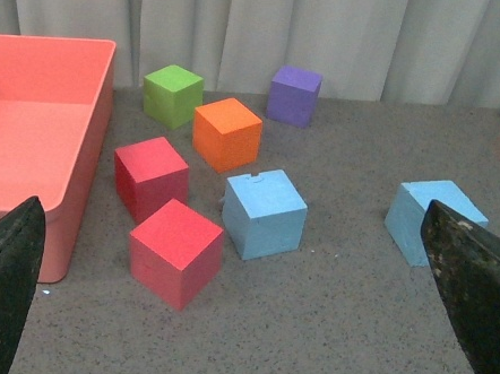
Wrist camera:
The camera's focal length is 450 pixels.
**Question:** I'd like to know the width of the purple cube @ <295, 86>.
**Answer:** Maybe 0.064 m.

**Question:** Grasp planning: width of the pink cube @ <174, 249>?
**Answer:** It measures about 0.083 m.

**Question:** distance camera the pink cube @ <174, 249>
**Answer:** About 0.377 m.

